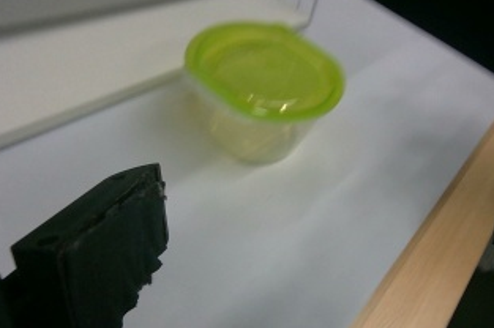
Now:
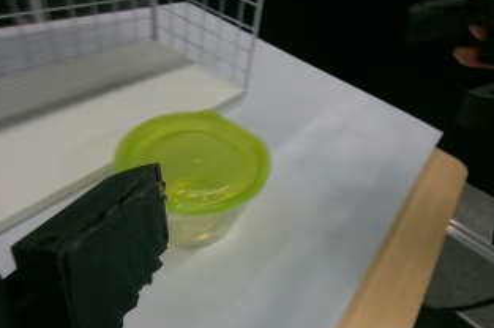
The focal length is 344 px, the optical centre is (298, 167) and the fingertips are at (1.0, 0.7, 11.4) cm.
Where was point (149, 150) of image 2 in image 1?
[218, 58]
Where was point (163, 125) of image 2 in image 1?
[234, 33]
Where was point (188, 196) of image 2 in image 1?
[257, 103]
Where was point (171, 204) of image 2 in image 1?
[240, 107]
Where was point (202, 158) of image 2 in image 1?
[273, 69]
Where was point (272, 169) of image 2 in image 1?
[344, 92]
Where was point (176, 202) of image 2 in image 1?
[245, 107]
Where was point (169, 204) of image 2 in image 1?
[238, 107]
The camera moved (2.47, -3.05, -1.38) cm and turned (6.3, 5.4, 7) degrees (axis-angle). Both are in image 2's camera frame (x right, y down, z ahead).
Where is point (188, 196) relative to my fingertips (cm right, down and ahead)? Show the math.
Same point in image 1: (257, 103)
Lens distortion: small
With the camera's turn undone = (257, 103) rotated by (-6.3, -5.4, -7) degrees = (219, 148)
Parallax in y = 148 - 196 = -48 px
Pixels from centre = 148 - 167 = -19 px
Depth = (focal length * move down - pixels from centre * move ahead) / parallax = (344 * (-3.05) - (-19) * (-1.38)) / (-48) = (-1049.2 - 26.22) / (-48) = -1075.42 / (-48) = 22.4 cm
Right of the camera = (x - centre x) * depth / focal length = (188 - 298) * 22.4 / 344 = -7.2 cm
Down from the camera = (y - centre y) * depth / focal length = (196 - 167) * 22.4 / 344 = 1.9 cm
Offset = (right, down, depth) - fingertips = (-7.2, 1.9, 22.4) - (1.0, 0.7, 11.4) = (-8.2, 1.2, 11.0) cm
Between the fingers? no
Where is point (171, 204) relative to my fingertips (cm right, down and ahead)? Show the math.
Same point in image 1: (240, 107)
Lens distortion: small
With the camera's turn undone = (240, 107) rotated by (-6.3, -5.4, -7) degrees = (202, 154)
Parallax in y = 154 - 204 = -50 px
Pixels from centre = 154 - 167 = -13 px
Depth = (focal length * move down - pixels from centre * move ahead) / parallax = (344 * (-3.05) - (-13) * (-1.38)) / (-50) = (-1049.2 - 17.94) / (-50) = -1067.14 / (-50) = 21.3 cm
Right of the camera = (x - centre x) * depth / focal length = (171 - 298) * 21.3 / 344 = -7.9 cm
Down from the camera = (y - centre y) * depth / focal length = (204 - 167) * 21.3 / 344 = 2.3 cm
Offset = (right, down, depth) - fingertips = (-7.9, 2.3, 21.3) - (1.0, 0.7, 11.4) = (-8.9, 1.6, 9.9) cm
Between the fingers? no
